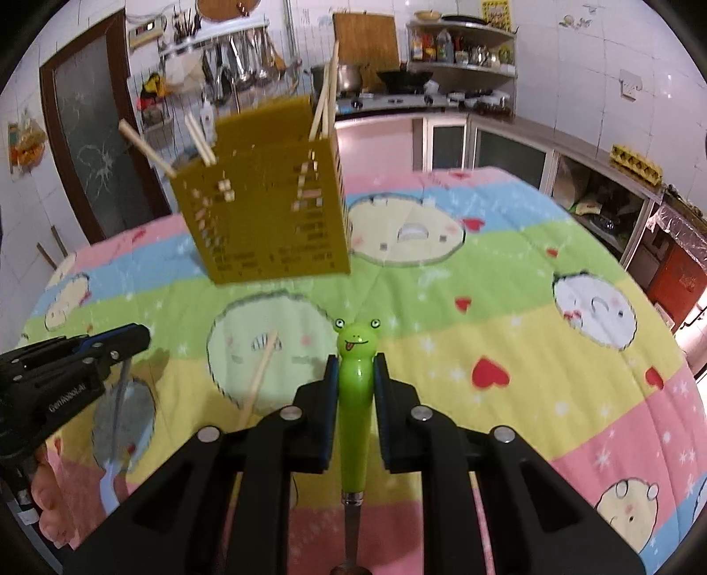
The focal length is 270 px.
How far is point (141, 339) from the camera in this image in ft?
0.470

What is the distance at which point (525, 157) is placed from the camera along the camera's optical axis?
1.000 m

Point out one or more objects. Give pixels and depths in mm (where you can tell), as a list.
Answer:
- green frog-headed utensil (356,389): 103 mm
- dark door (97,133)
- yellow perforated utensil holder (265,212): 215 mm
- striped pastel cloth (508,310): 193 mm
- kitchen counter (442,106): 1205 mm

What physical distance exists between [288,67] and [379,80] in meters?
0.516

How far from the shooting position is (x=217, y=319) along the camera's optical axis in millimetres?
226

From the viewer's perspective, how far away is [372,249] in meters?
0.276

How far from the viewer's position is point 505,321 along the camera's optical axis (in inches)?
7.37

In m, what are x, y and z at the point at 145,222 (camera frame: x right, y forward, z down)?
(-1.290, 1.280, -0.422)

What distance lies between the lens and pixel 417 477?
0.125m

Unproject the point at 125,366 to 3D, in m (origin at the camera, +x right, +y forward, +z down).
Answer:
(-0.165, 0.139, 0.055)

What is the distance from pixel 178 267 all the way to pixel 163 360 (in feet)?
0.472

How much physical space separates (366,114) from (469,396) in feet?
4.004

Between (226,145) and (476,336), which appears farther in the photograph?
(226,145)

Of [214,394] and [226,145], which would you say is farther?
[226,145]

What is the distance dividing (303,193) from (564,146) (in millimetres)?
1226

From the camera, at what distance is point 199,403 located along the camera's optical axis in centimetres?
16.7

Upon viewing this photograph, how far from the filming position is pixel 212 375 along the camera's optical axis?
0.605 feet

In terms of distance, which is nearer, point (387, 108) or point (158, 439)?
point (158, 439)
